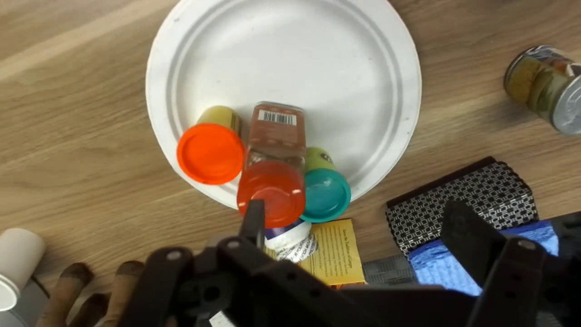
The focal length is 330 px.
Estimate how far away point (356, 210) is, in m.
0.35
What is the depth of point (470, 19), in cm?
24.9
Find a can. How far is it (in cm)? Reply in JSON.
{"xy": [544, 91], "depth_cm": 23.0}
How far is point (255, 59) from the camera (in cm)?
26.3
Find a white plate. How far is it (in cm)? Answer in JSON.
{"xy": [350, 81], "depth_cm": 27.4}
